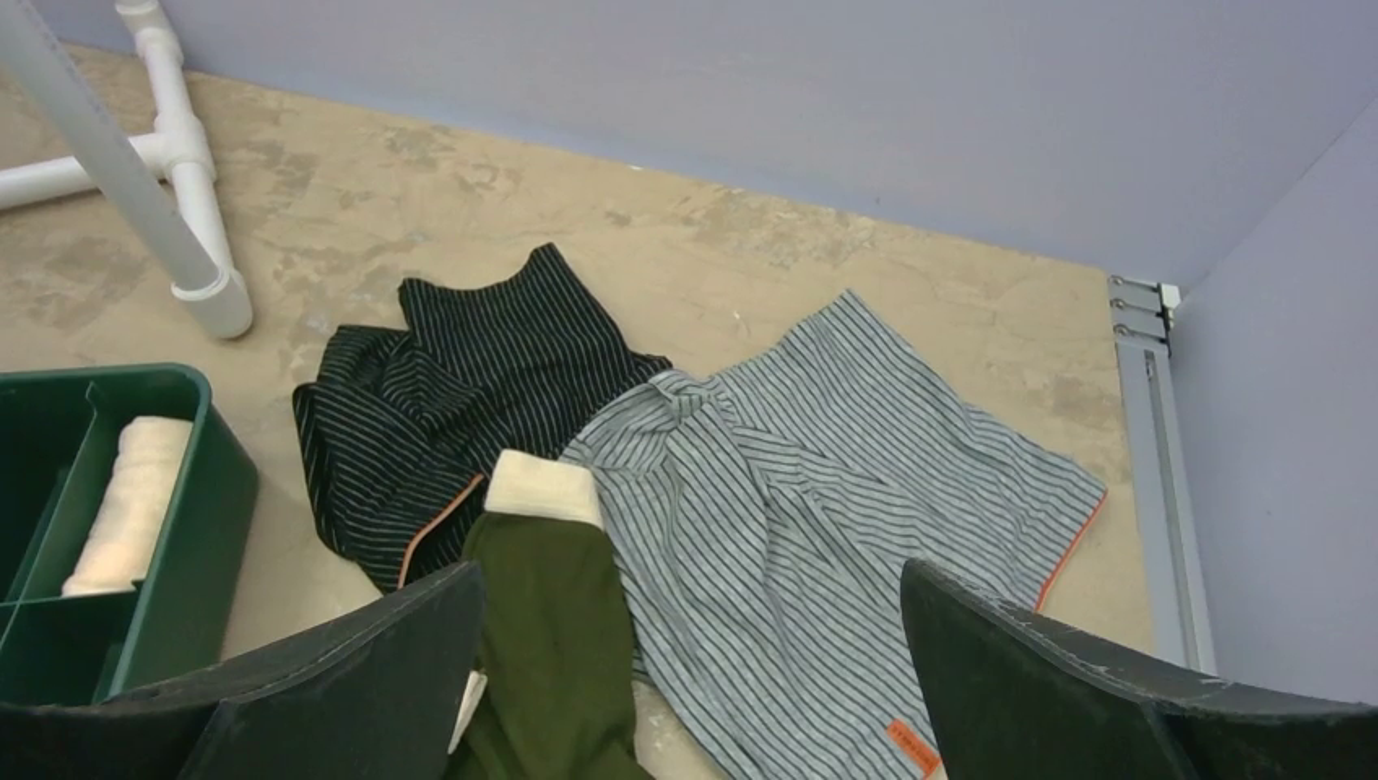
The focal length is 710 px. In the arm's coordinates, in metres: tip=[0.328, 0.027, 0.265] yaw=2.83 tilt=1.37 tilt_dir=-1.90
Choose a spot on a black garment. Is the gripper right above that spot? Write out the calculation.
Black garment: at (462, 389)
Spot straight below the gripper: (665, 774)
Offset right in the picture ≈ -0.132 m
Offset up in the picture ≈ 0.214 m
Picture right, in the arm's axes = (cos(yaw), sin(yaw)) = (cos(2.83), sin(2.83)) = (-0.952, 0.307)
Picture up, in the arm's axes = (-sin(yaw), cos(yaw)) = (-0.307, -0.952)
Move = offset right × picture right + offset up × picture up = -0.132 × (-0.952, 0.307) + 0.214 × (-0.307, -0.952) = (0.060, -0.244) m
Goal = tip + move = (0.328, 0.027) + (0.060, -0.244) = (0.388, -0.217) m
Distance to move = √(0.060² + (-0.244)²) = 0.251 m
Lined up (within 0.02 m)? 0.251 ≥ 0.02, so no
